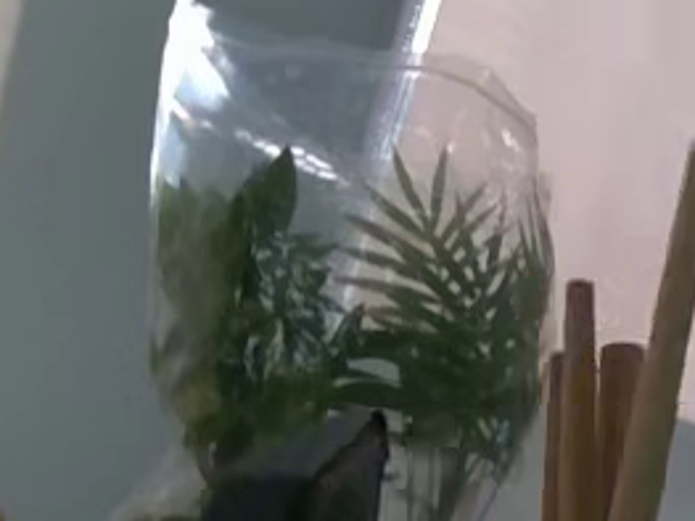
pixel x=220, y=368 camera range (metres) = 0.49
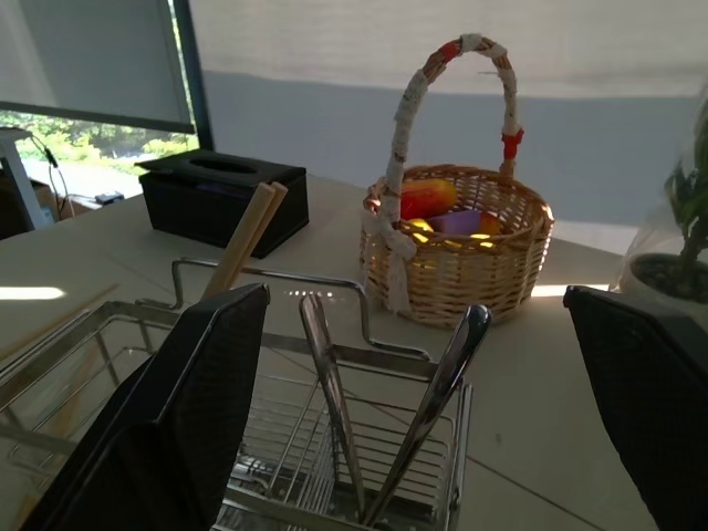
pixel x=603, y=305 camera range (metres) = 0.09
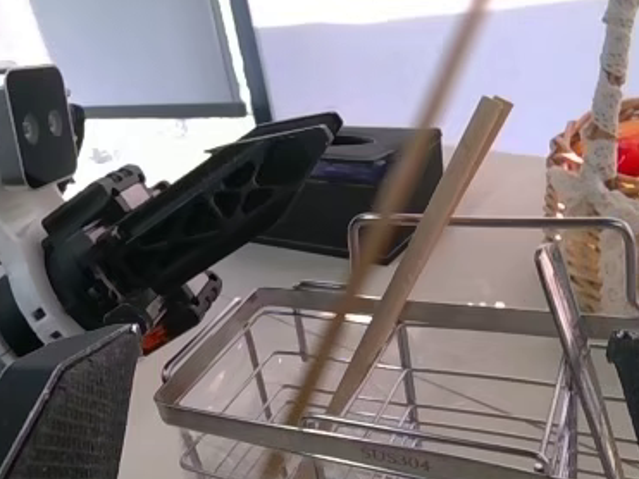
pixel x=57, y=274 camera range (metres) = 0.23
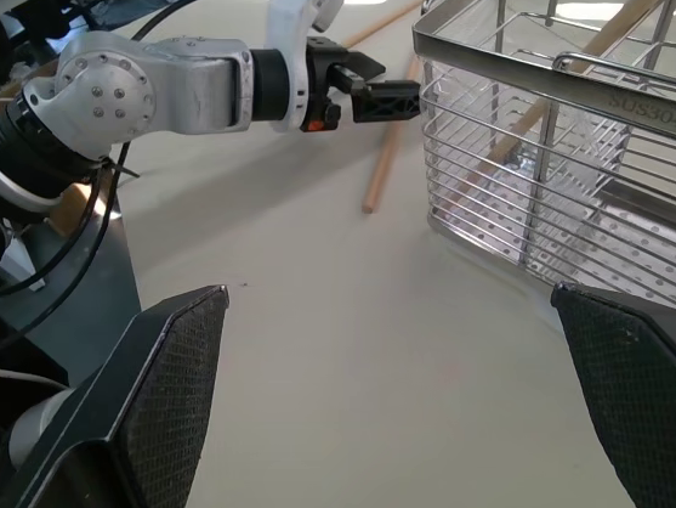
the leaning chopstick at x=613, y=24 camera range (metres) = 0.19
